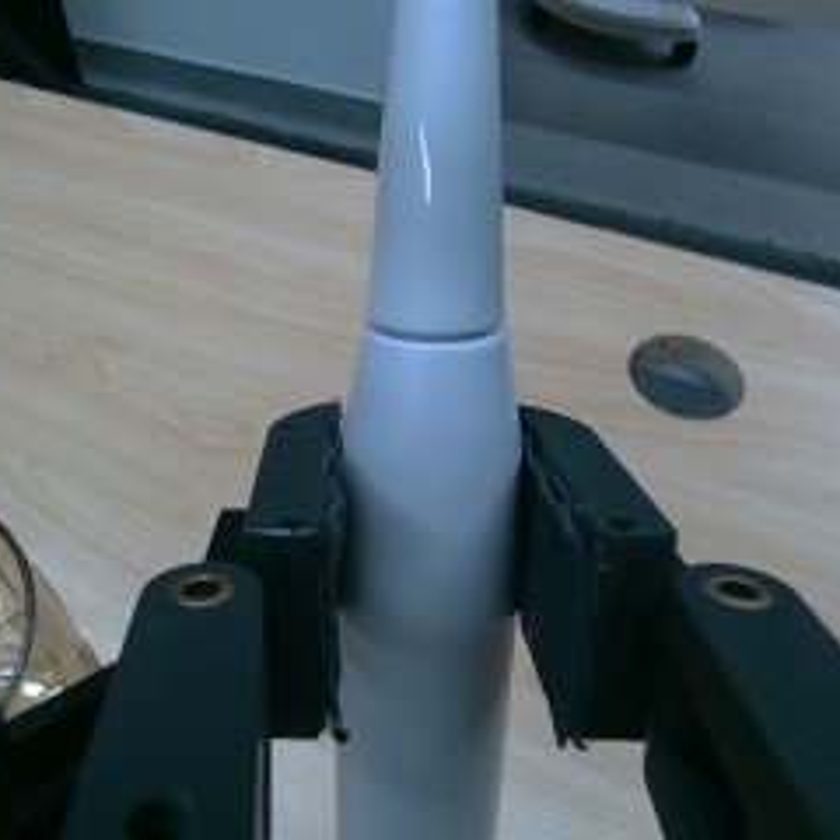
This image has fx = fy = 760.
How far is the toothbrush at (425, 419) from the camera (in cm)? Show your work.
Real size: about 2.0 cm
Edges: (344, 418), (515, 421)
Size in the image = sqrt((515 - 344)^2 + (421 - 418)^2) = 171 px
Distance = focal length * real size / size in the image = 760 * 2.0 / 171 = 8.9 cm
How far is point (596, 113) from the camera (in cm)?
146.6
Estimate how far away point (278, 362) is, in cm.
33.8
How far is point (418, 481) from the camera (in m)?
0.086
